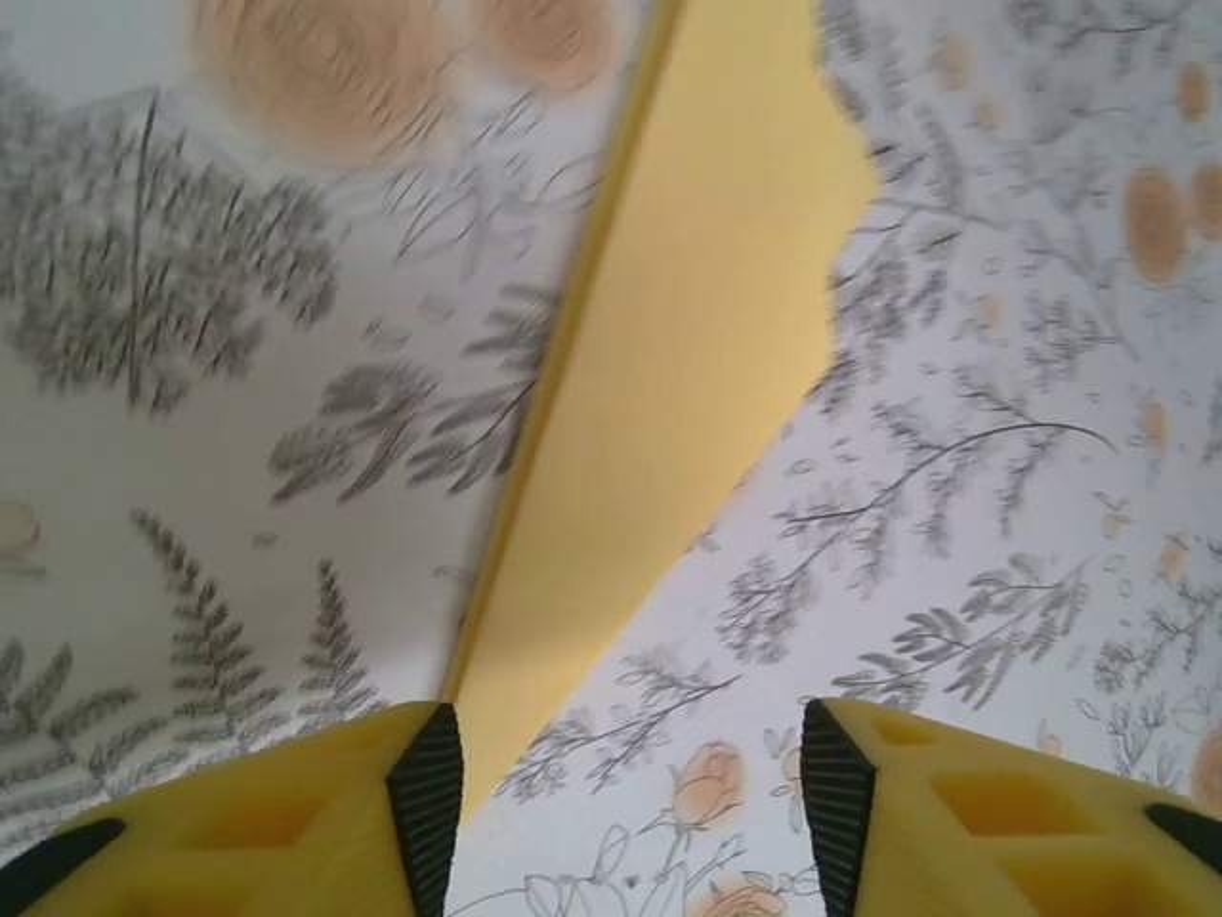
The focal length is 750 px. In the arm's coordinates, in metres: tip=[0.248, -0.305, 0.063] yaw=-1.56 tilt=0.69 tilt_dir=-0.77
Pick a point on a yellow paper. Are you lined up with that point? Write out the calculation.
Yellow paper: pixel (694, 339)
Spot straight below the gripper: (492, 650)
Gap right in the image ≈ 0.046 m
Gap up in the image ≈ 0.062 m
Image right, in the arm's axes = (cos(yaw), sin(yaw)) = (cos(-1.56), sin(-1.56)) = (0.011, -1.000)
Image up, in the arm's axes = (-sin(yaw), cos(yaw)) = (1.000, 0.011)
Move = gap right × image right + gap up × image up = 0.046 × (0.011, -1.000) + 0.062 × (1.000, 0.011) = (0.063, -0.045) m
New position = tip + move = (0.248, -0.305) + (0.063, -0.045) = (0.311, -0.350) m
Length of the move = √(0.063² + (-0.045)²) = 0.077 m
Lined up (within 0.02 m)? 0.077 ≥ 0.02, so no
